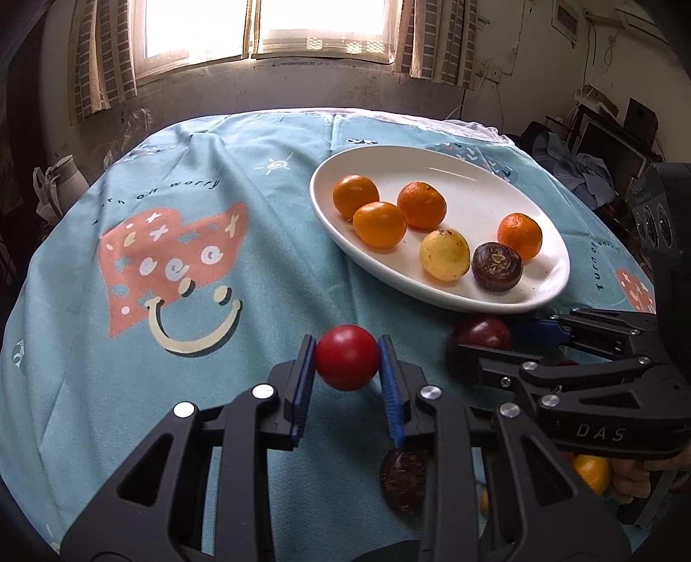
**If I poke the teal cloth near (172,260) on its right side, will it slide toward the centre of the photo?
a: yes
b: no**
b

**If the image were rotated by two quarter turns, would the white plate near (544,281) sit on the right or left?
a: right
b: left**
b

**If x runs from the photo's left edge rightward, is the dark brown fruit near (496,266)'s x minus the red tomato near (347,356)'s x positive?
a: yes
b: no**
a

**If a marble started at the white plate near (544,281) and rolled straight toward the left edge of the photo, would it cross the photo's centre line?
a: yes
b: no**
a

